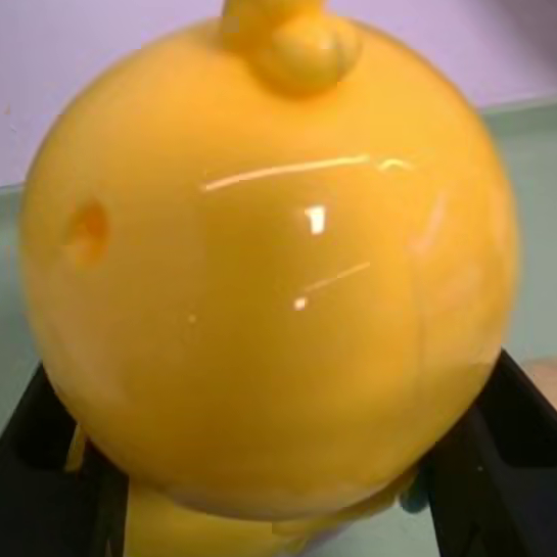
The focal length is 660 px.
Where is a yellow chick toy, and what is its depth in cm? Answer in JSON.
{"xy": [272, 251], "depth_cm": 7.1}
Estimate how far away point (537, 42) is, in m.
0.233
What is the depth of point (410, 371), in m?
0.077
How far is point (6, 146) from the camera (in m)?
0.215
